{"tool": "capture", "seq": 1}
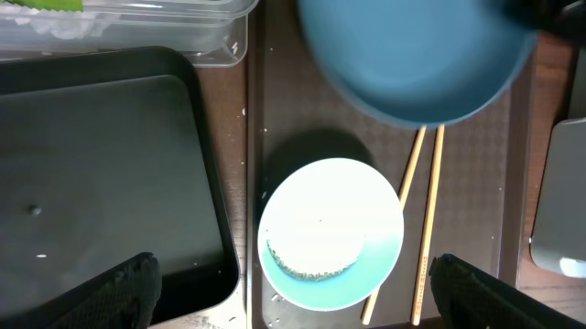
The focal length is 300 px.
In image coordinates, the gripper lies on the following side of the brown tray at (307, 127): left.
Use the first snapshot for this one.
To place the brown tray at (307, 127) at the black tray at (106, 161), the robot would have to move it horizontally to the left in the image.
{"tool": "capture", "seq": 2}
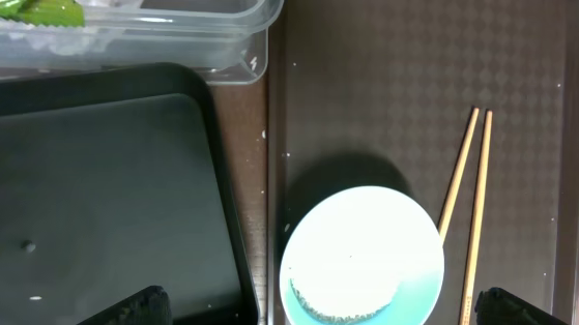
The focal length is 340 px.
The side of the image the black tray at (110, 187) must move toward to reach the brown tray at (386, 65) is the right.
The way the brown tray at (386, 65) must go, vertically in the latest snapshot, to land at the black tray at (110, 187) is down.
